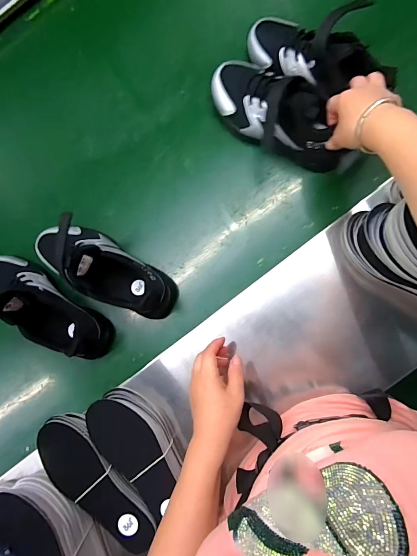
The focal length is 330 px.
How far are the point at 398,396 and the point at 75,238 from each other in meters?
0.522

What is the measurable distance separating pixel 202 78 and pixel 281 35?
0.412 ft

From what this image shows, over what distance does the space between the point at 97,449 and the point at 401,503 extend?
0.378m

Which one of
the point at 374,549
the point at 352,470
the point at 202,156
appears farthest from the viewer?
the point at 202,156

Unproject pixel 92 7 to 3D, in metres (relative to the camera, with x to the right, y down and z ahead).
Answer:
(-0.183, -0.425, 0.583)

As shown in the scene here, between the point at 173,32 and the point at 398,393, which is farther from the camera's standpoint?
the point at 173,32

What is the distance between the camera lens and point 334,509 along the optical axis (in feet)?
0.647

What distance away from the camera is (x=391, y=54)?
60.0 cm

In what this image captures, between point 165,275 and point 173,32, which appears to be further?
point 173,32

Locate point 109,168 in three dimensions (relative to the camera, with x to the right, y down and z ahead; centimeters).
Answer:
(-15.1, -16.5, 53.7)

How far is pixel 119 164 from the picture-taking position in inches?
21.10

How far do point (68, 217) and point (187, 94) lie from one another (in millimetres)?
287

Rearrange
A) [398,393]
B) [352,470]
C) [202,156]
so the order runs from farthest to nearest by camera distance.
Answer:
1. [202,156]
2. [398,393]
3. [352,470]

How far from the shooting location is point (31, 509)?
395mm

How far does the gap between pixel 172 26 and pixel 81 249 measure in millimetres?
402

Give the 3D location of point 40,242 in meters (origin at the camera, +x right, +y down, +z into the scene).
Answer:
(-0.244, -0.048, 0.502)

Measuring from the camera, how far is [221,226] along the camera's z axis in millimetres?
534

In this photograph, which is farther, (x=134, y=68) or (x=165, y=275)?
(x=134, y=68)

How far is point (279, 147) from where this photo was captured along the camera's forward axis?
0.501 metres

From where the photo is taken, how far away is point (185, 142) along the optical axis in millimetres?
535

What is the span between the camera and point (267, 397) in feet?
1.749

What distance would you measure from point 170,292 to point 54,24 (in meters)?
0.471

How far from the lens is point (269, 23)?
50.2 cm
